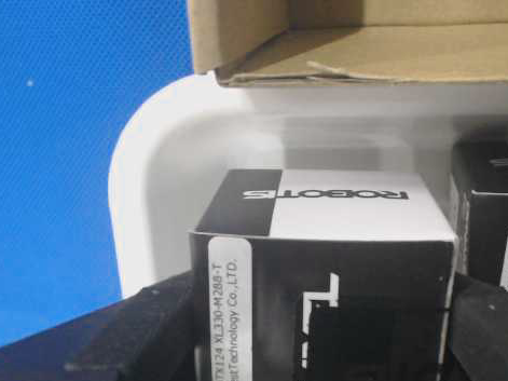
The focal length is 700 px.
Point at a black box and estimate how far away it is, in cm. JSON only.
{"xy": [323, 267], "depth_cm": 11.7}
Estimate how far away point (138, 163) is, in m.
0.174
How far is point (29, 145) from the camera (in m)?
0.216
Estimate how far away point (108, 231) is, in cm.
22.5
